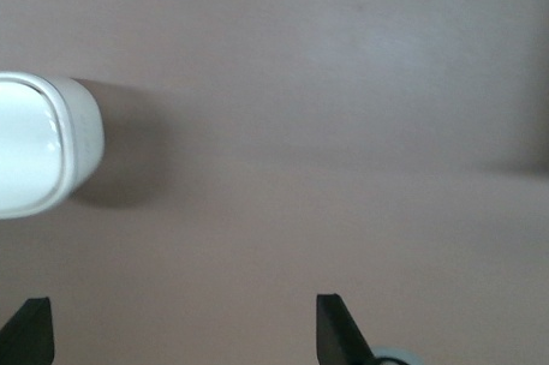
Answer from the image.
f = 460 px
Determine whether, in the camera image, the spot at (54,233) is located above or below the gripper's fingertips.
Above

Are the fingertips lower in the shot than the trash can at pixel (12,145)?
Yes

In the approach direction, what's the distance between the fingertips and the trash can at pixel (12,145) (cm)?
24.5 centimeters

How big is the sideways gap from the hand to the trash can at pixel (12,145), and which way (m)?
Left 0.169 meters

